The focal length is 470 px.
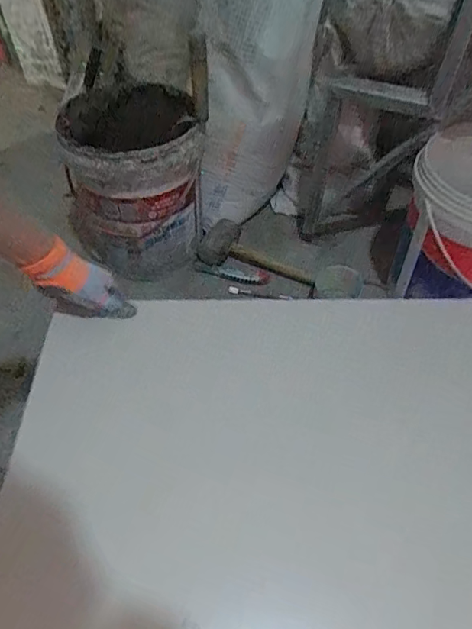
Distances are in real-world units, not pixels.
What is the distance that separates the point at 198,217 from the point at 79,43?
0.703m

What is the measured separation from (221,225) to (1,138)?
1.077m

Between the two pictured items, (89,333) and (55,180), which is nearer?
(89,333)

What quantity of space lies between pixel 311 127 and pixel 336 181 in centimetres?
15.4

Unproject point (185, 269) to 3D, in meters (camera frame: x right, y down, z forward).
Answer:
(-0.119, -0.106, 1.112)

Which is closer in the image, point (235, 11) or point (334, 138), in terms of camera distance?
point (235, 11)

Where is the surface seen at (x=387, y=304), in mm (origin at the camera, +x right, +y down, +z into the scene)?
(198, -12, 610)

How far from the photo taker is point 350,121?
0.933 metres

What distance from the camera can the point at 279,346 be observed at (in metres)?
0.627

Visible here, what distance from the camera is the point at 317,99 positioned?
3.137ft

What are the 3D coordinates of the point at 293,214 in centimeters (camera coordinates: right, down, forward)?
(15.0, -26.2, 121.7)

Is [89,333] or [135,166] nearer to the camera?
[89,333]

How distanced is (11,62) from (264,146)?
0.995 m

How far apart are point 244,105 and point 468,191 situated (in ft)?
1.750

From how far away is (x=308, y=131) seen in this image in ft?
3.376

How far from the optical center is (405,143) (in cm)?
90.1

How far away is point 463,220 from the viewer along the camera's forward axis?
78.0 cm

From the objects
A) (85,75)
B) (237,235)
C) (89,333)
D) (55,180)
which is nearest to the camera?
(89,333)

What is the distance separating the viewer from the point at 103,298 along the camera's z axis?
0.587 metres

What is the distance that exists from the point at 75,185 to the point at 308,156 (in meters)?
0.529

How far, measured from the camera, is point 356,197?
43.72 inches

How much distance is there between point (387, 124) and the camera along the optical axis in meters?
0.877

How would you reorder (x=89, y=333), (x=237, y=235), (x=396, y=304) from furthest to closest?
(x=237, y=235) > (x=89, y=333) > (x=396, y=304)
